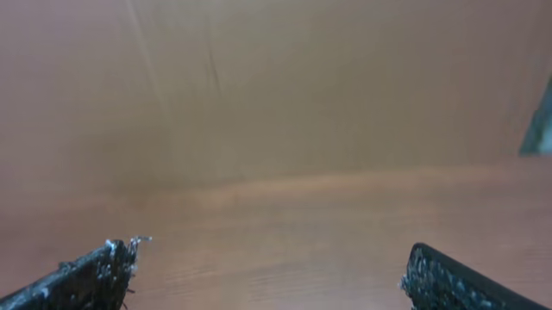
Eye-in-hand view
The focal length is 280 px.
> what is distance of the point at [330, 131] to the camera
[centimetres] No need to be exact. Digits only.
65
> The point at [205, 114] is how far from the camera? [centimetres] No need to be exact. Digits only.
65
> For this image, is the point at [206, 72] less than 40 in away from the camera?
yes
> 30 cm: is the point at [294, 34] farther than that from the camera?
yes
